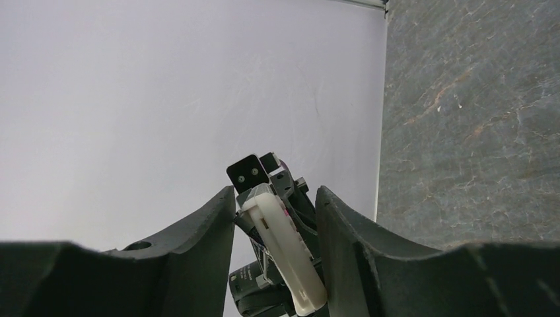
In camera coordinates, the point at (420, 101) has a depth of 22.4 in.
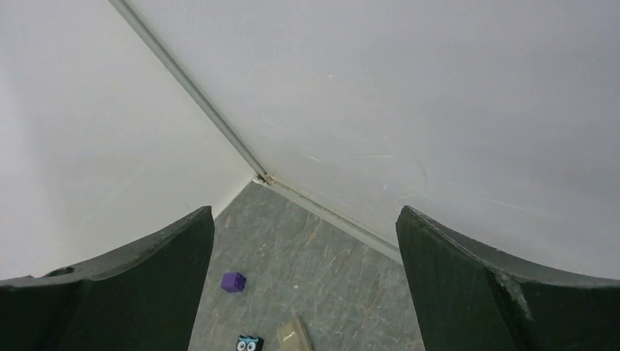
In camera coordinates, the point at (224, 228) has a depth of 33.2 in.
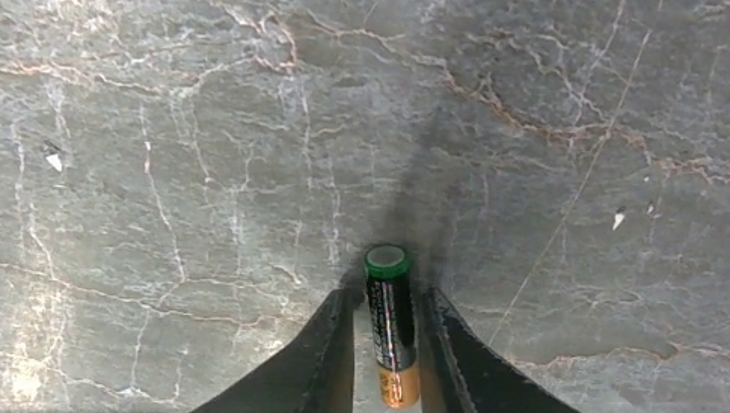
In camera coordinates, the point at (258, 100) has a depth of 5.0 in.
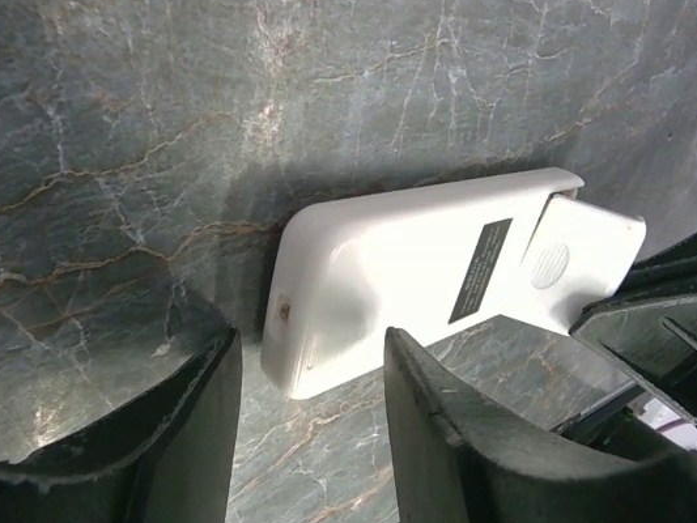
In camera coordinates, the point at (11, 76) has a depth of 3.4 in.
